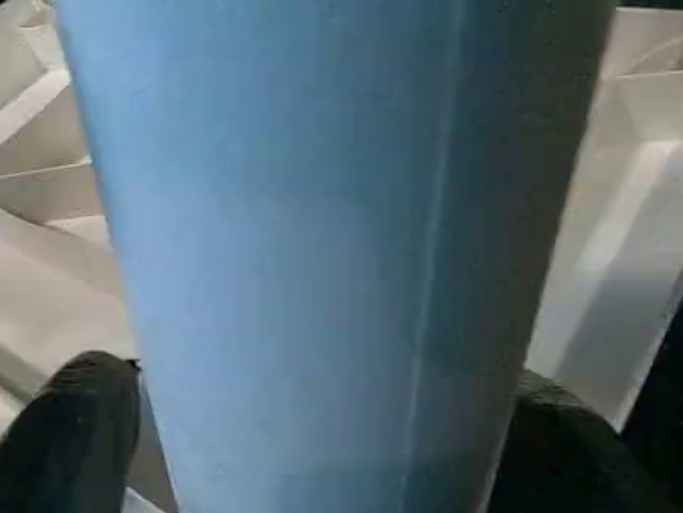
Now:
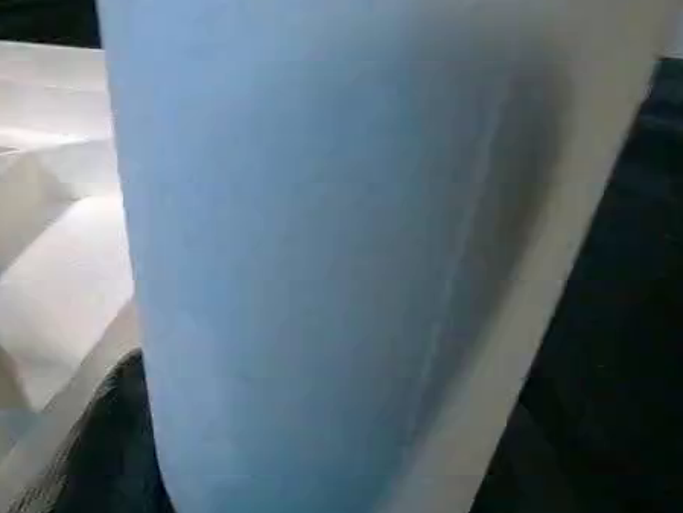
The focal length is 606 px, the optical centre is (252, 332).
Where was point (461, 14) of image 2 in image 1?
out of view
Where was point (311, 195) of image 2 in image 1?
out of view
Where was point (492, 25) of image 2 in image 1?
out of view
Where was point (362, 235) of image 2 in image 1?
out of view
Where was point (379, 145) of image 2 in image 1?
out of view
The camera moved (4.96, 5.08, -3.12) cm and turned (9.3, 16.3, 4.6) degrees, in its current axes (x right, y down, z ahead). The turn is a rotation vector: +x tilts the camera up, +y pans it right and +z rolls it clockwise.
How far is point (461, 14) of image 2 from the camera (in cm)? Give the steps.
Same point in image 1: out of view, so can't triangulate
Estimated depth ≈ 3.8 cm
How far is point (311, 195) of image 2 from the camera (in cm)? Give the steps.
Same point in image 1: out of view, so can't triangulate
Estimated depth ≈ 4.5 cm
